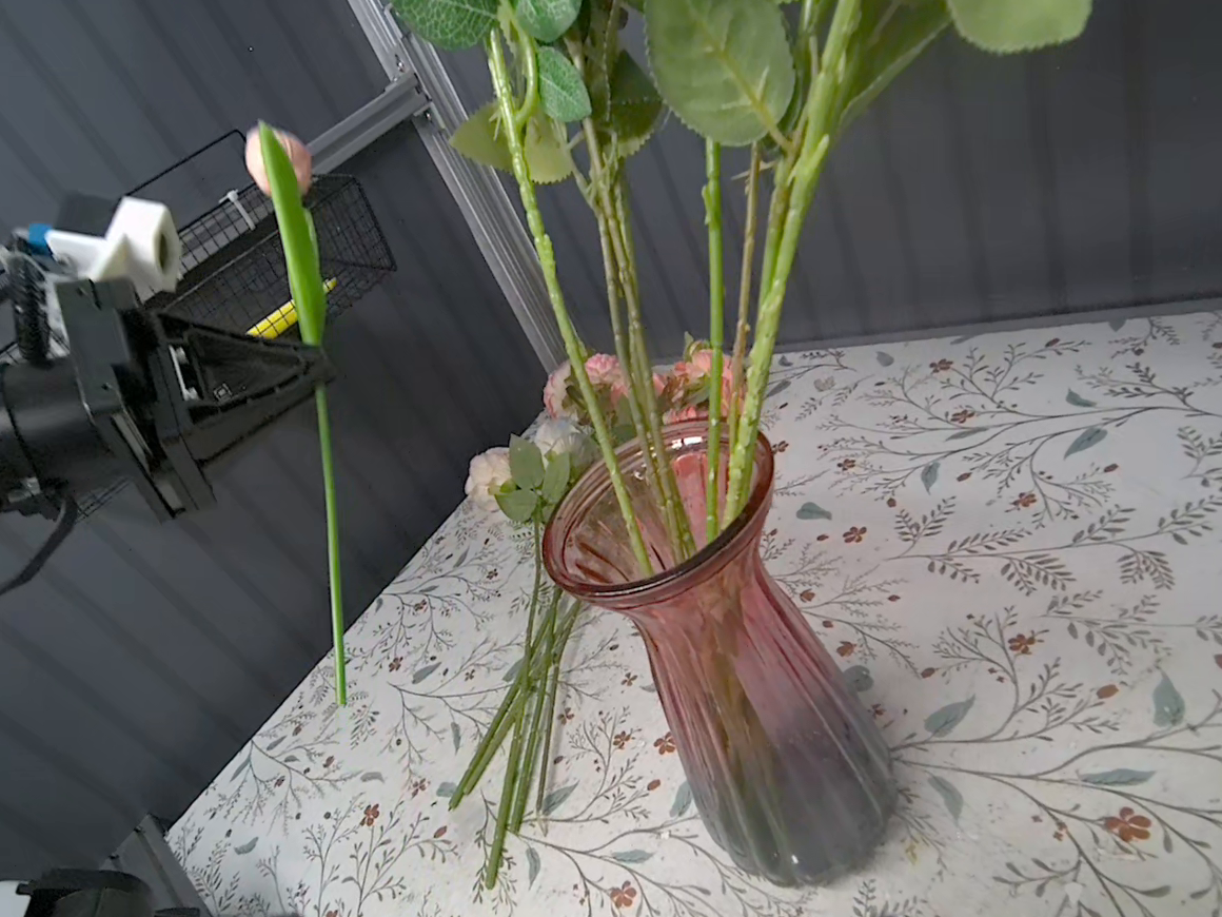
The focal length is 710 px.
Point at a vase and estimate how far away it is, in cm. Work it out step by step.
Pixel: (775, 734)
Edge pixels: (633, 443), (804, 883)
Span in the image = sqrt((804 - 633)^2 + (883 - 443)^2) = 472 px
Actual span ≈ 21.8 cm
Distance from the camera = focal length * actual span / span in the image = 710 * 21.8 / 472 = 32.8 cm
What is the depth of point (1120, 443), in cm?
46.2
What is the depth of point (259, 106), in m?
0.733
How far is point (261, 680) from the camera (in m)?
0.800
